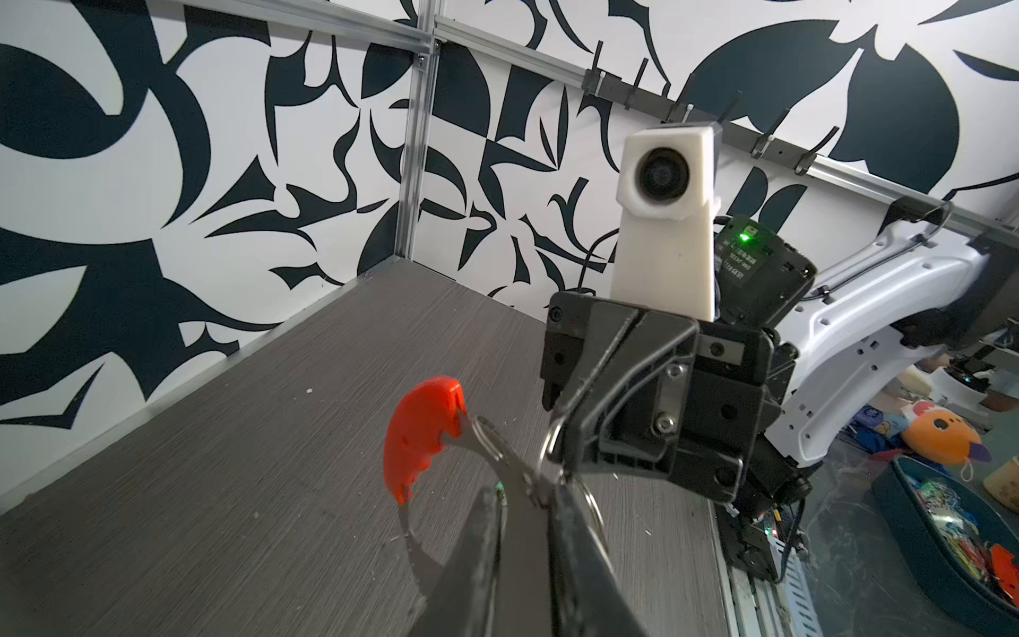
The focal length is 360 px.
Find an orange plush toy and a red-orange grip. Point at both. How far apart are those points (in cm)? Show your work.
Orange plush toy: at (939, 434), depth ≈ 70.7 cm
Red-orange grip: at (426, 414), depth ≈ 13.1 cm
Offset across the image ≈ 89.0 cm
Depth offset = 70.7 − 13.1 = 57.6 cm
Distance = √(offset across the image² + depth offset²) = √(89.0² + 57.6²) = 106.0 cm
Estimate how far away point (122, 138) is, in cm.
33.4
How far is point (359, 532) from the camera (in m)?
0.383
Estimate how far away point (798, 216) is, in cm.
64.1
